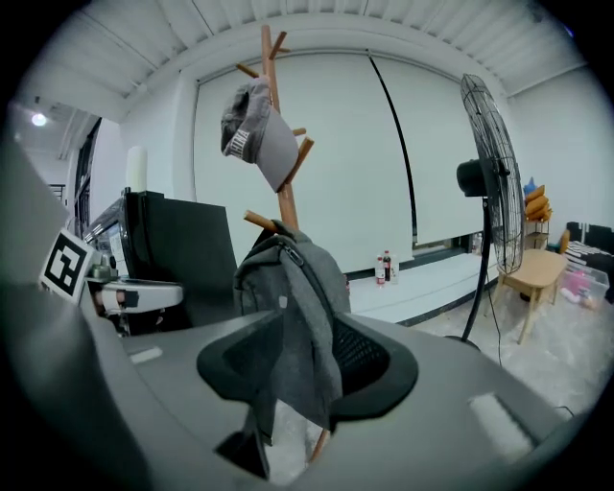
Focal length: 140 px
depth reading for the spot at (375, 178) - 37.4 in.
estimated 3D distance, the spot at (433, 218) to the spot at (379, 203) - 20.8 in.
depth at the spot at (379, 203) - 38.5 in.
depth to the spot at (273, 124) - 8.2 in.
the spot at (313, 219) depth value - 39.4 in.
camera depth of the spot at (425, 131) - 34.1 in.
